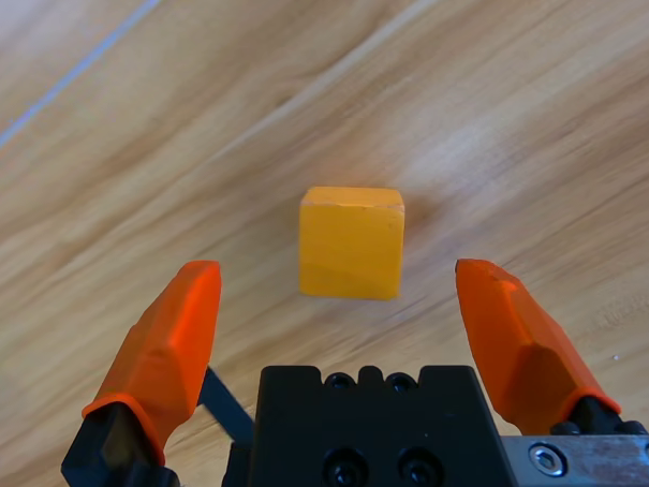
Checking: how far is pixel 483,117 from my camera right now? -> 18.3 centimeters
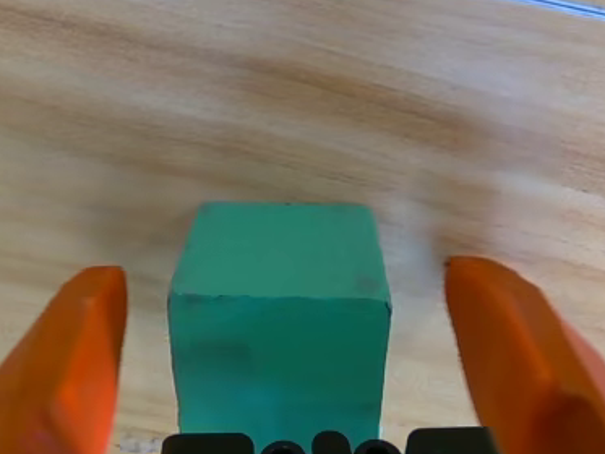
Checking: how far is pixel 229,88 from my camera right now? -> 13.7 centimeters
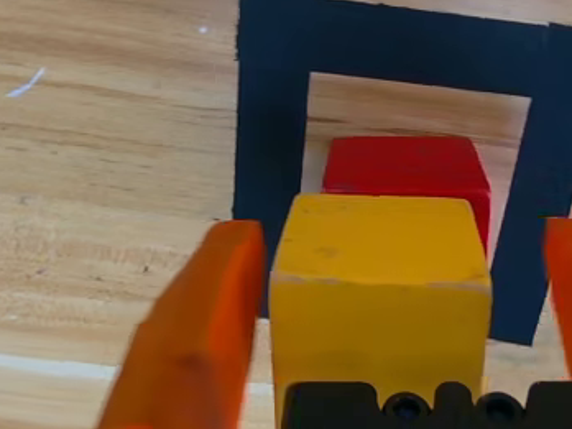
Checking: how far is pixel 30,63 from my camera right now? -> 18.9 centimeters
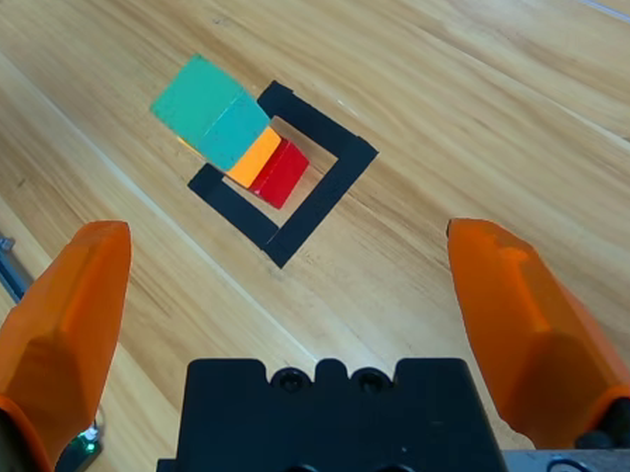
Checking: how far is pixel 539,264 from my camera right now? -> 12.0 centimeters
